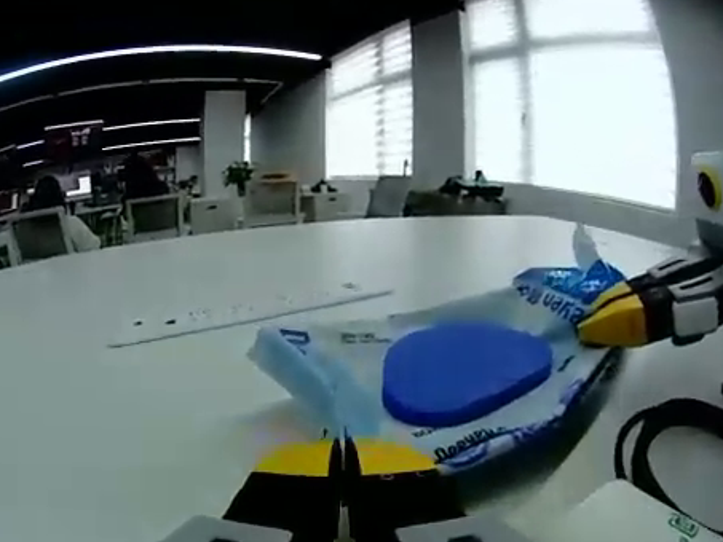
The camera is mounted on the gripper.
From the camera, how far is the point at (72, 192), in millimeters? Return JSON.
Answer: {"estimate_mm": 2163}
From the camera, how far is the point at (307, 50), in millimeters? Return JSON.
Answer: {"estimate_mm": 3822}
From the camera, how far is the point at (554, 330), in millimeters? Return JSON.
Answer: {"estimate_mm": 198}
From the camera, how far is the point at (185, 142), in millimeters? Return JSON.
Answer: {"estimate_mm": 4938}
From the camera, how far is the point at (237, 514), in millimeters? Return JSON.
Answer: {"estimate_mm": 56}
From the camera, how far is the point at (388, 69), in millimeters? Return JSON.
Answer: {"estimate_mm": 3296}
